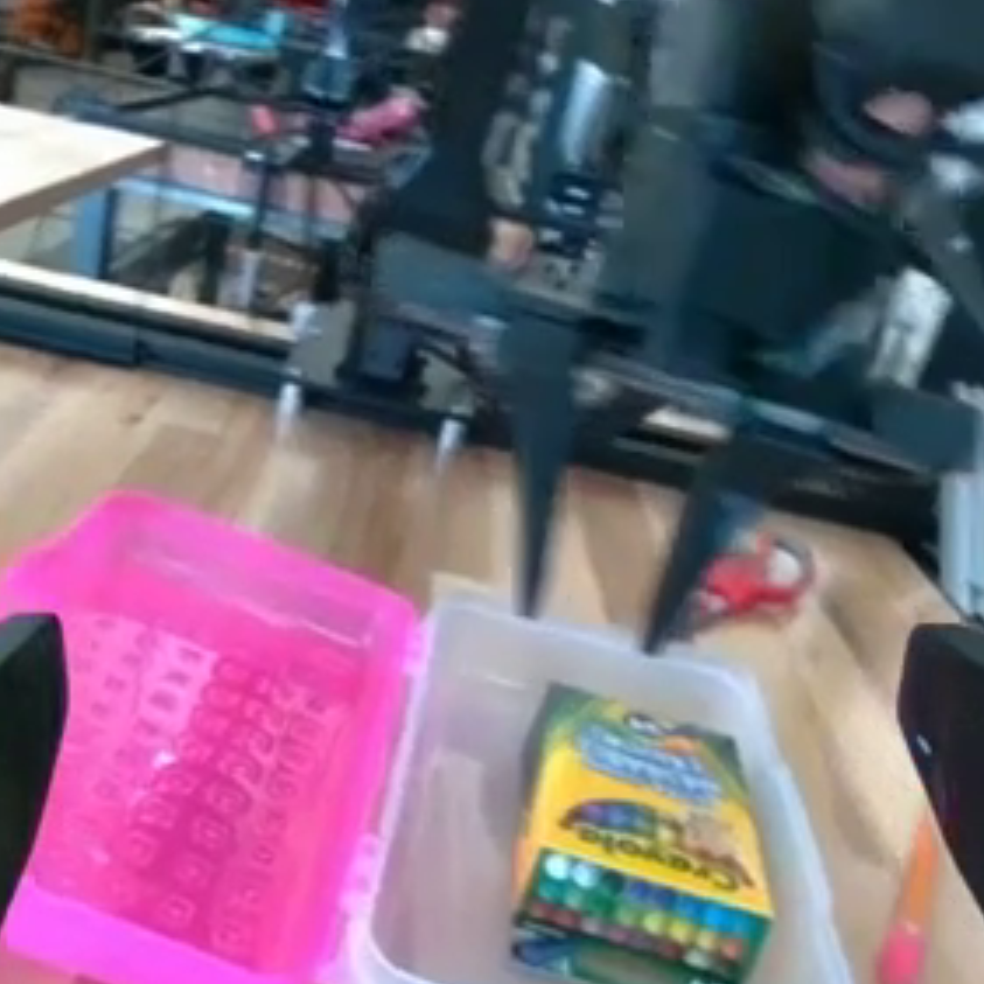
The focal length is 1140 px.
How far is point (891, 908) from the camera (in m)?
0.391
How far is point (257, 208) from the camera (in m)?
1.642
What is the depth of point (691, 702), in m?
0.453
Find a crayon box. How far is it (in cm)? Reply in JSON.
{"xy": [642, 856], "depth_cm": 33.7}
